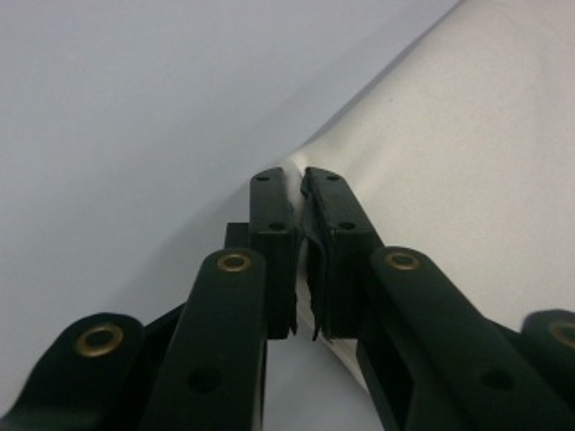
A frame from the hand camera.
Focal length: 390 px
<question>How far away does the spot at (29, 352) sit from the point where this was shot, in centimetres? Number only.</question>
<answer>11.0</answer>
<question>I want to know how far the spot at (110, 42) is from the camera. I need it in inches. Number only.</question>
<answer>5.9</answer>
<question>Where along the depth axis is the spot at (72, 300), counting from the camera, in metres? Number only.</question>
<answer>0.116</answer>
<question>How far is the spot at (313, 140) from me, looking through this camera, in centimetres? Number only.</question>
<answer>14.1</answer>
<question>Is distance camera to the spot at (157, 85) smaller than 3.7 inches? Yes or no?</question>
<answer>No.</answer>
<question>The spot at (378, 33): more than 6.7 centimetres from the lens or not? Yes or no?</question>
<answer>Yes.</answer>
